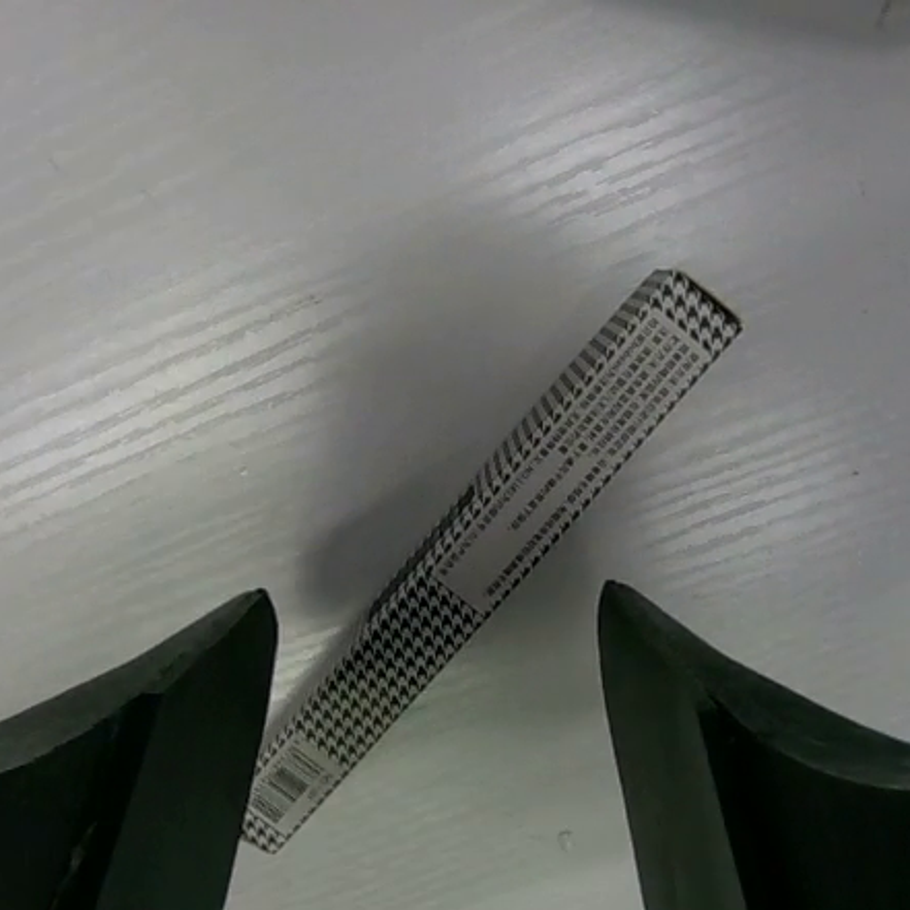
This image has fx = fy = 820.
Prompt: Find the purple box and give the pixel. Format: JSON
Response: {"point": null}

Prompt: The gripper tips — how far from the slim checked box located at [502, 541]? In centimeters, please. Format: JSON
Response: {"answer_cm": 1.7}

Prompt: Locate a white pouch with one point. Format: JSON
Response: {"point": null}

